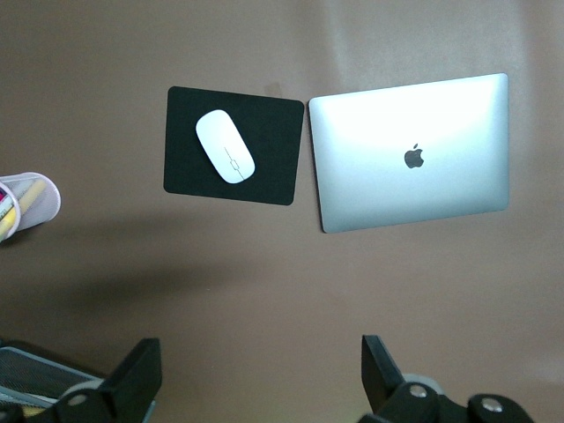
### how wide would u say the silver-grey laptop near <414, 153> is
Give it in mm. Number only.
208

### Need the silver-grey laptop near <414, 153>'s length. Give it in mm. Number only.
303

